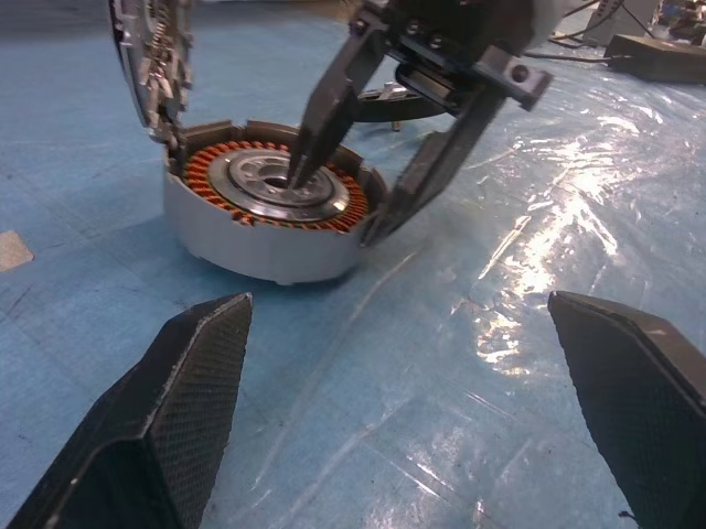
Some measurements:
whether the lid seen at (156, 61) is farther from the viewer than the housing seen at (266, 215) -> No
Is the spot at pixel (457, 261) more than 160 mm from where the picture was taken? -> Yes
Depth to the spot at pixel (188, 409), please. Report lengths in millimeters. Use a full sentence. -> The camera sees the spot at pixel (188, 409) at a depth of 68 mm.
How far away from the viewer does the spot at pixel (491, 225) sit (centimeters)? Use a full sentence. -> The spot at pixel (491, 225) appears at a camera distance of 24.2 cm.
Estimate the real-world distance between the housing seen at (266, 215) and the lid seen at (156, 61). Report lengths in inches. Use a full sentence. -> The estimated distance from the lid seen at (156, 61) to the housing seen at (266, 215) is 2.3 in.
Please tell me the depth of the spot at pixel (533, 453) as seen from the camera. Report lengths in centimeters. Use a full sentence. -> The spot at pixel (533, 453) sits 13.5 cm from the camera.
